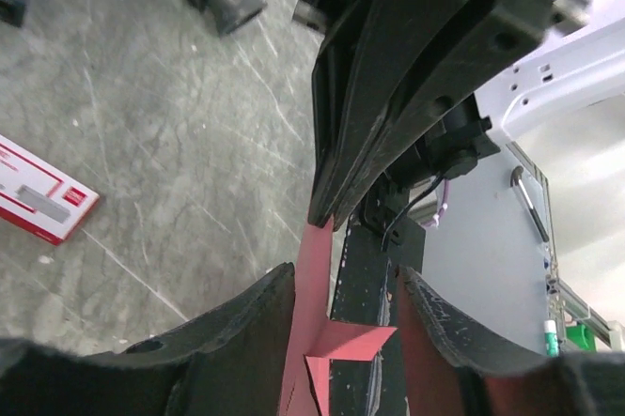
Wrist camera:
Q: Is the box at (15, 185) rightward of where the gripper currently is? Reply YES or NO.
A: NO
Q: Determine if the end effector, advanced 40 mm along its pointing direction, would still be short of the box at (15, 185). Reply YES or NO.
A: YES
